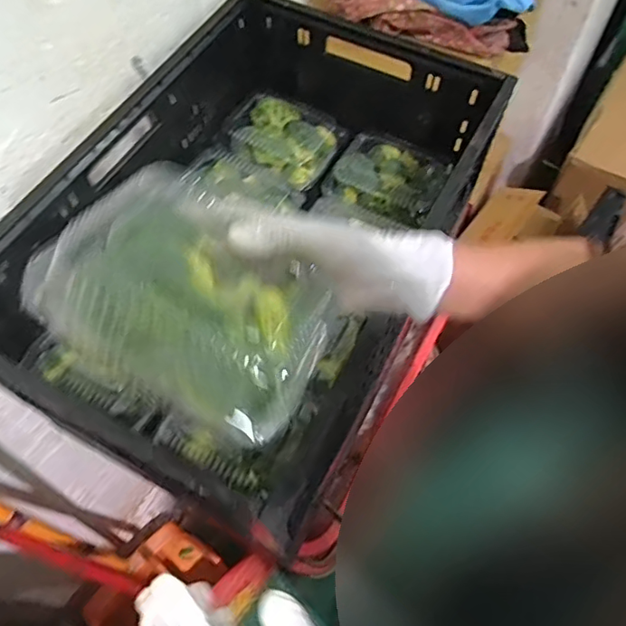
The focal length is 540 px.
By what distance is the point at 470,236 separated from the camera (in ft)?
3.714

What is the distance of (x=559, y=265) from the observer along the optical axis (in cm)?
39.2

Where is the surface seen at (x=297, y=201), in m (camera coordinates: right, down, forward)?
(-0.023, -0.161, 0.782)

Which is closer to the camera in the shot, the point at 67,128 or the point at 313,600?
the point at 67,128

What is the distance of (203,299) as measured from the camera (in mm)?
315

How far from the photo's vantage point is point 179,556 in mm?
1261

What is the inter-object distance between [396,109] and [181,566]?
3.568 ft

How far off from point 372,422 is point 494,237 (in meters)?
0.500

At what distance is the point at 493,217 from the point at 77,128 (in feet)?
2.761

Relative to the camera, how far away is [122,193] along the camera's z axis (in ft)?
1.114

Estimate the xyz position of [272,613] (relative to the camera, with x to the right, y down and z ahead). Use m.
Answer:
(-0.022, 0.165, 0.299)

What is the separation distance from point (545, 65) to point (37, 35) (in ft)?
3.315

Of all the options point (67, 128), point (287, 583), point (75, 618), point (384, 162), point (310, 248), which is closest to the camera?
point (310, 248)

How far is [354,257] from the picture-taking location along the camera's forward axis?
0.378m

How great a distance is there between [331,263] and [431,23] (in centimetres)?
62.7

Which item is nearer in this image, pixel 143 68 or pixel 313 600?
pixel 143 68

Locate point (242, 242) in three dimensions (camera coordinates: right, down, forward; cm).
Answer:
(-4.4, -4.4, 34.4)

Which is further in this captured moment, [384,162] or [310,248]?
[384,162]

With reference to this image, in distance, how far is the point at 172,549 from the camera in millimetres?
1261

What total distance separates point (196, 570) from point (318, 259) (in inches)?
44.50

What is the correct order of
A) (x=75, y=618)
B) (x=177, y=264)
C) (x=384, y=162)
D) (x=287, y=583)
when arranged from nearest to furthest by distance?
(x=177, y=264)
(x=384, y=162)
(x=75, y=618)
(x=287, y=583)

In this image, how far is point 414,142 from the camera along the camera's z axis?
2.602ft

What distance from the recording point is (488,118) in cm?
64.6
